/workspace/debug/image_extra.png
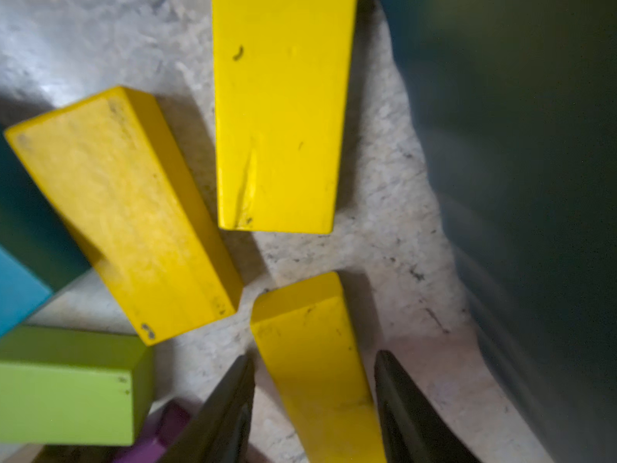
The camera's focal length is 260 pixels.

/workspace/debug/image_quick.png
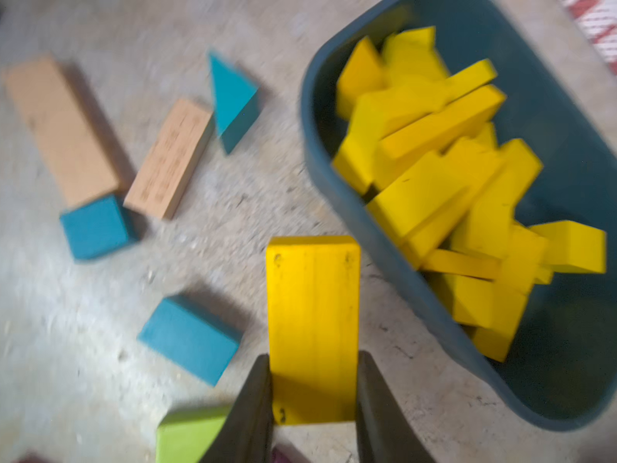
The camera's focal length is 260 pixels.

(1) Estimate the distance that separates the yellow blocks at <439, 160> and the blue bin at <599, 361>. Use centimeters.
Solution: 15.0 centimetres
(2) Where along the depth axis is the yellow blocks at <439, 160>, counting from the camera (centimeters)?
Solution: 15.2 centimetres
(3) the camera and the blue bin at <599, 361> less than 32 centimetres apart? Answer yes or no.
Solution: Yes
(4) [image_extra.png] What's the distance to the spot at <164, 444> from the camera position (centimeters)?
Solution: 9.3 centimetres
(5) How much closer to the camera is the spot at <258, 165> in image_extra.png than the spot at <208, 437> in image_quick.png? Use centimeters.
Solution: 9.0 centimetres
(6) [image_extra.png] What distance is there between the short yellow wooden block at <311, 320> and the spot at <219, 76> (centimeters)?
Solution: 6.3 centimetres
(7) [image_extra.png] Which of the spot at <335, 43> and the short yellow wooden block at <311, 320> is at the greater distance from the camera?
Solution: The short yellow wooden block at <311, 320>
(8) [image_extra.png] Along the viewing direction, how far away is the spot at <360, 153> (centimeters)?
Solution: 7.9 centimetres
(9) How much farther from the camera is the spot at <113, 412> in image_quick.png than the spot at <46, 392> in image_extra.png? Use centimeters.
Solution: 8.1 centimetres
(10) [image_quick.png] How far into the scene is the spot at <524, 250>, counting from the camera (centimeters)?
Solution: 18.5 centimetres
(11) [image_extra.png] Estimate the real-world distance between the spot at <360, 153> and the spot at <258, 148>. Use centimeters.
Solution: 3.3 centimetres
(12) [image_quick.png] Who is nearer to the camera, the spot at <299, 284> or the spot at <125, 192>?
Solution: The spot at <299, 284>
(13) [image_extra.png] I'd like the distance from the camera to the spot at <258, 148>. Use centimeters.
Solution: 6.2 centimetres
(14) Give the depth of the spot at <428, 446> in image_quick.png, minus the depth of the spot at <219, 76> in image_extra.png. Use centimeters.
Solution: 13.2 centimetres
